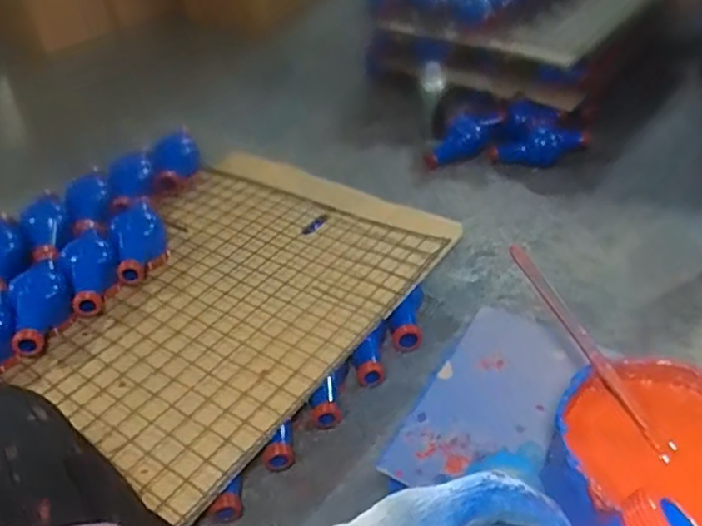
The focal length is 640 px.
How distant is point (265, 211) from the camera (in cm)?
117.5

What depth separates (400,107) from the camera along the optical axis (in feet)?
5.10

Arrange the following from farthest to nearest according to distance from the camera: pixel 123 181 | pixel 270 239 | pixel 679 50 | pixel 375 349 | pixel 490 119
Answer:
pixel 679 50 → pixel 490 119 → pixel 123 181 → pixel 270 239 → pixel 375 349

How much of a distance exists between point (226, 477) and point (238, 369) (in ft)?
0.55

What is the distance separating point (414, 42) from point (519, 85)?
10.91 inches

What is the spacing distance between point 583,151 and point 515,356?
0.82m

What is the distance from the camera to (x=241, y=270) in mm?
1057

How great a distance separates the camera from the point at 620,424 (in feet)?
1.77

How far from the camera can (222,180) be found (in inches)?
50.76

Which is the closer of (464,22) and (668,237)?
(668,237)

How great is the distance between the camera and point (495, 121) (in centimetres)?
140.5

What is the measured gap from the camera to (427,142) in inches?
56.53

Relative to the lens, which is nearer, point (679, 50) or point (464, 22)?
point (464, 22)

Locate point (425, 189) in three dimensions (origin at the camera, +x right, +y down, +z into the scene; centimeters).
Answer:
(15.9, -15.8, 136.5)

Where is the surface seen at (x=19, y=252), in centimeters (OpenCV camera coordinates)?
(-56.4, -1.8, 108.5)

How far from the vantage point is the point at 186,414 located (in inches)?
33.33

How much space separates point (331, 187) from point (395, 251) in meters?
0.23

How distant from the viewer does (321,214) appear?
1173 millimetres

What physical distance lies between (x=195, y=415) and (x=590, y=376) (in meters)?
0.52

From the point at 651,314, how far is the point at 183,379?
75.4 centimetres

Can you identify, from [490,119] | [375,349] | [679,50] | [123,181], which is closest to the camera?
[375,349]

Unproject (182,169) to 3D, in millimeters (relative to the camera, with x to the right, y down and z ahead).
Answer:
(-353, -197, 1340)
